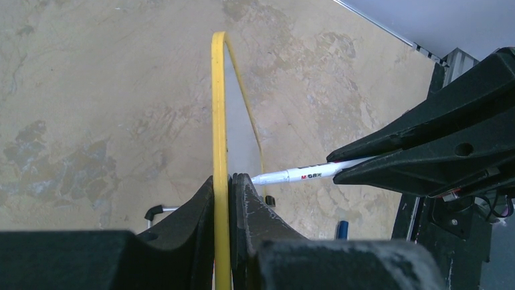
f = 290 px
lateral move to align with the white marker ... 7 centimeters to the right
the white marker along-axis offset from the jaw tips ... 4 centimeters
